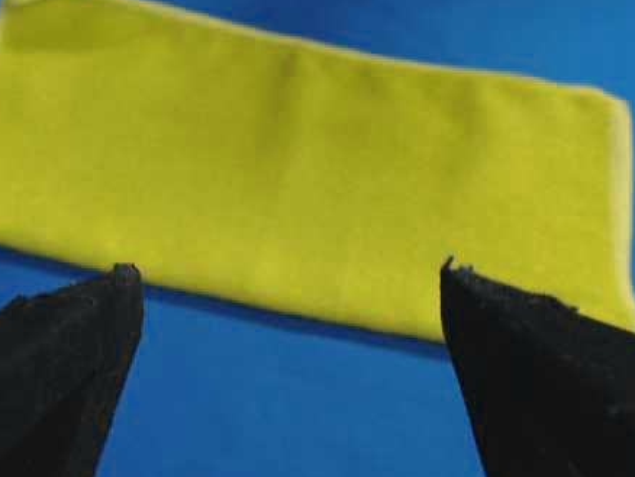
In this picture, how far from the camera is the towel at column 273, row 177? A rough figure will do. Answer in a sentence. -> It's about 14 inches away.
Camera-to-point column 23, row 9 range? A rough figure will do. Tell me briefly. -> Looks like 16 inches.
Where along the depth axis is point column 351, row 337, counting from the camera? A rough figure will do. Tell me briefly. -> Around 13 inches.
Point column 181, row 281 and point column 129, row 39: which one is nearer to the camera? Answer in a sentence. -> It's point column 181, row 281.
i need the depth for point column 371, row 376
A rough figure will do. Tell me briefly. -> 13 inches from the camera.
What's the distance to point column 583, row 23 from the camera position? A rough figure will do. Tell me briefly. -> 17 inches or so.
